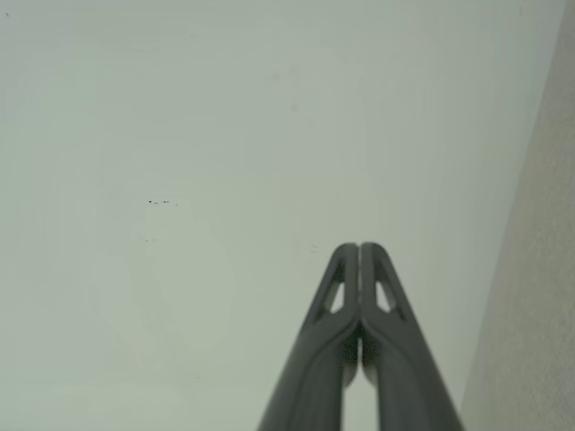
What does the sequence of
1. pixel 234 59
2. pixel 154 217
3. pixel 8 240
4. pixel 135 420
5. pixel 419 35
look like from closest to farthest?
pixel 419 35 → pixel 234 59 → pixel 154 217 → pixel 8 240 → pixel 135 420

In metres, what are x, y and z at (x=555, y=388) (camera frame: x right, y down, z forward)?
(0.185, 0.120, 0.268)

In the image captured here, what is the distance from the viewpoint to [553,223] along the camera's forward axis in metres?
0.28

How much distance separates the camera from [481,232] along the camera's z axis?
0.67 m

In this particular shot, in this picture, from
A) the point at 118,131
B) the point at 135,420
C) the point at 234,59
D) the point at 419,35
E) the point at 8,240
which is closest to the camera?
the point at 419,35

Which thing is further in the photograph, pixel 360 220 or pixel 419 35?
pixel 360 220

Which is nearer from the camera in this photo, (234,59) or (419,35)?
(419,35)

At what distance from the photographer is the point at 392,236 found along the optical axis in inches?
27.62

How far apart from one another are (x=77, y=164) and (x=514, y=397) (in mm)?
699

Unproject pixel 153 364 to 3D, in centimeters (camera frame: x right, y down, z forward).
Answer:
(-29.5, 33.2, 100.0)

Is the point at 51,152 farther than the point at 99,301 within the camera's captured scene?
No

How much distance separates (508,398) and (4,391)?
4.007ft

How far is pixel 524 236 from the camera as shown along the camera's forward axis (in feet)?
1.12

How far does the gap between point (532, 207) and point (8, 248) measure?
89.5cm

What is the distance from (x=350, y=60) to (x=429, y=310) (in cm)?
46.9

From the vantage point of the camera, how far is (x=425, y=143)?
1.994ft

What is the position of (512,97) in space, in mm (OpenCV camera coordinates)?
(302, -161, 548)

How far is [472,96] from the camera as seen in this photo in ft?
1.83

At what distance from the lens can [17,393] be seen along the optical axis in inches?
45.13

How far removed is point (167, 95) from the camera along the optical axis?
0.65m

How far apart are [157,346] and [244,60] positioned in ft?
2.12

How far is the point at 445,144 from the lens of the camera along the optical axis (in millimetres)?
603

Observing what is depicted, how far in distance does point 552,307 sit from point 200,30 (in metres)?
0.52
